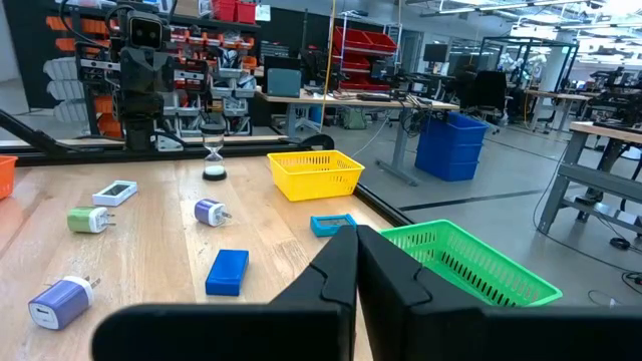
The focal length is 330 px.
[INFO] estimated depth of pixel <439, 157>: 3.1 m
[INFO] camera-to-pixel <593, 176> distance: 2.0 m
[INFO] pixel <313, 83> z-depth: 2.9 m
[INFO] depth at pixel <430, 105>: 2.7 m
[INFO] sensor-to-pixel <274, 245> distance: 0.4 m
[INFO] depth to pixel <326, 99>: 2.3 m
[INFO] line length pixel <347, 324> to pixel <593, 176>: 2.6 m
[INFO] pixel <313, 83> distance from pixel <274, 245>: 2.6 m
